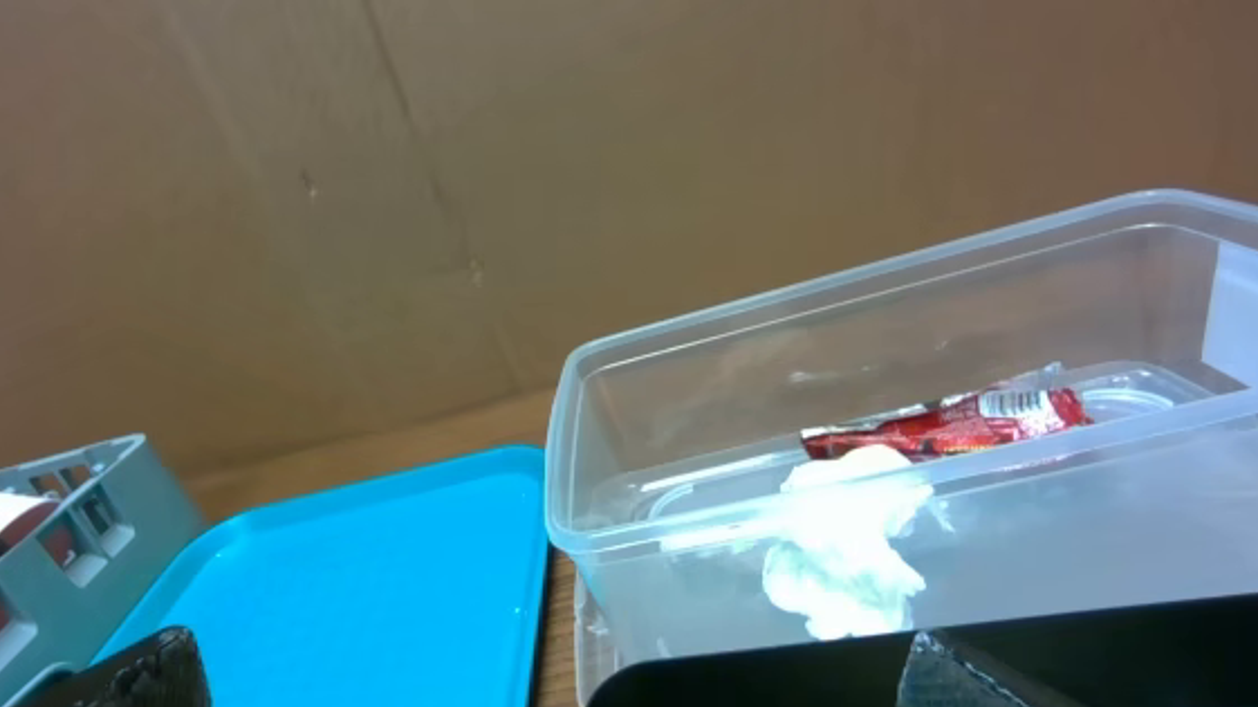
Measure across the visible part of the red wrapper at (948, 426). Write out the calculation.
Physical size: about 13.1 cm
Edges: (811, 454), (1079, 401)
Size in the image = sqrt((1079 - 811)^2 + (454 - 401)^2) = 273 px
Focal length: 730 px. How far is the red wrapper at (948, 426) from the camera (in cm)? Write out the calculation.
Depth = focal length * physical size / size in the image = 730 * 13.1 / 273 = 35.0 cm
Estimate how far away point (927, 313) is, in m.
0.391
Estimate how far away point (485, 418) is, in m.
0.635
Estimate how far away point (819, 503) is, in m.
0.237
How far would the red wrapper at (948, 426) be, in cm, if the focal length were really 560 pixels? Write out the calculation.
Depth = focal length * physical size / size in the image = 560 * 13.1 / 273 = 26.9 cm
